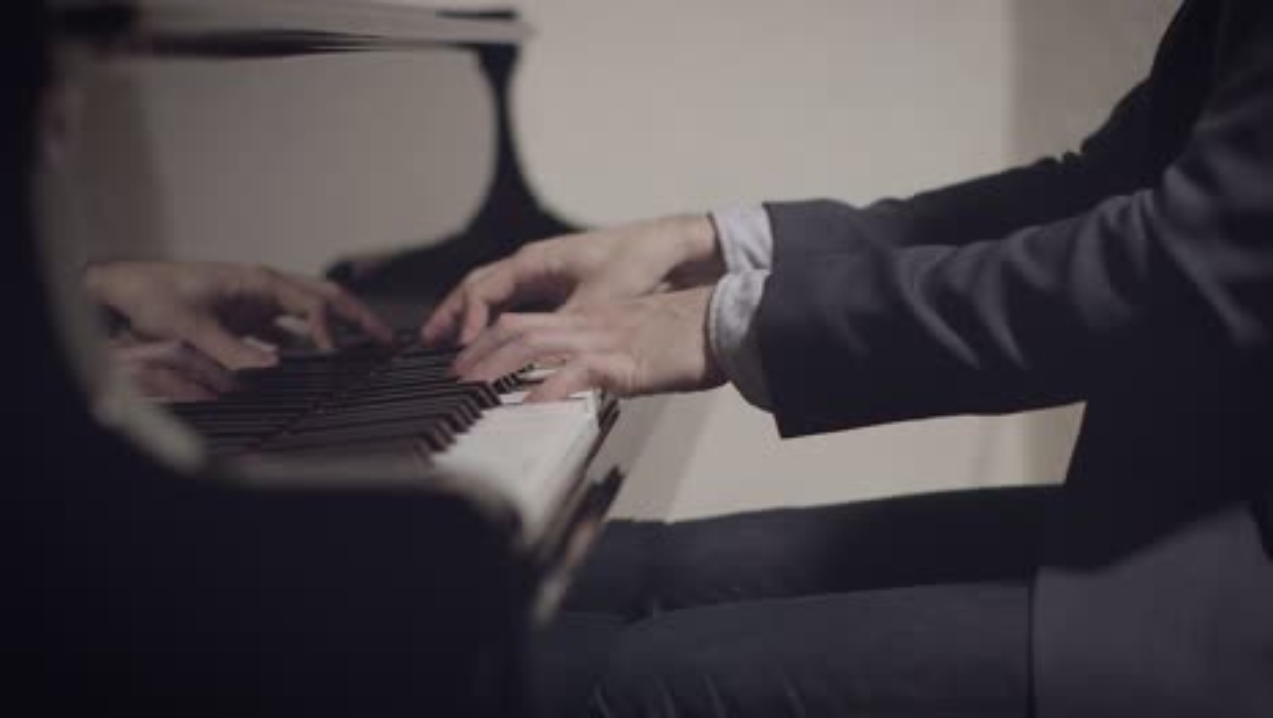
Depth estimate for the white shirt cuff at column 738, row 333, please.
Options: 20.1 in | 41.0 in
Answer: 41.0 in
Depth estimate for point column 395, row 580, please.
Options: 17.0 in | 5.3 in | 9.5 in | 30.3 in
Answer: 30.3 in
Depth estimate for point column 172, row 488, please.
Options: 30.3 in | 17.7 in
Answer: 30.3 in
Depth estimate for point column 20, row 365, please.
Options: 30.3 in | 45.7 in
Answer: 30.3 in
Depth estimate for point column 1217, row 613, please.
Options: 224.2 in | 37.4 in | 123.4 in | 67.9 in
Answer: 37.4 in
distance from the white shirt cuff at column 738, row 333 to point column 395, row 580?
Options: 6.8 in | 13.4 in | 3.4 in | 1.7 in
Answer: 13.4 in
